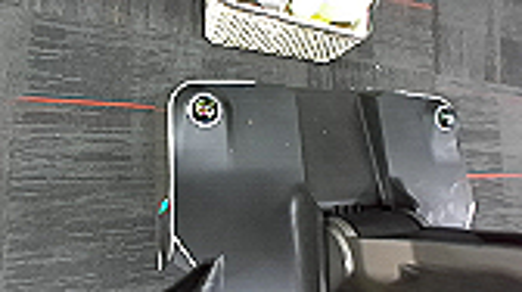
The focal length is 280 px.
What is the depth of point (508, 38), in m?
1.188
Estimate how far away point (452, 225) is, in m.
0.589
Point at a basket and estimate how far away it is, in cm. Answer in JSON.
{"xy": [253, 29], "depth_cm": 67.5}
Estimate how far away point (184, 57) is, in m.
0.718
